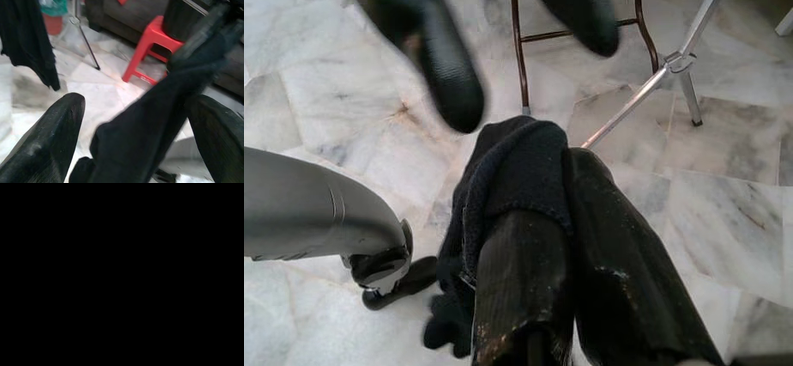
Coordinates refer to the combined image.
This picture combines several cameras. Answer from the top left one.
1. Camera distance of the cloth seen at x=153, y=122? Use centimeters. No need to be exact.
around 11 cm
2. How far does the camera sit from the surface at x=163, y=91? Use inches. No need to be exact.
around 4 in
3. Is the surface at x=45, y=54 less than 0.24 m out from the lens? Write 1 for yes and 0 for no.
0
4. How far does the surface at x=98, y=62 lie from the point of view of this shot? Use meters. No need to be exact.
around 1.23 m
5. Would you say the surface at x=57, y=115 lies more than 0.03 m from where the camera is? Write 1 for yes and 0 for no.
1
